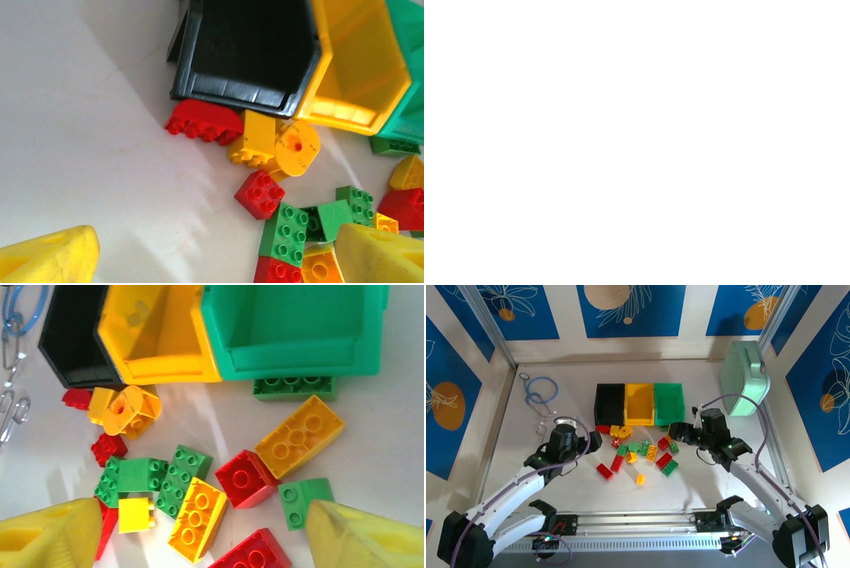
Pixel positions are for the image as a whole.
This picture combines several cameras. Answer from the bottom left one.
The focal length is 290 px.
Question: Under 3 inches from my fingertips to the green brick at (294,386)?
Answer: No.

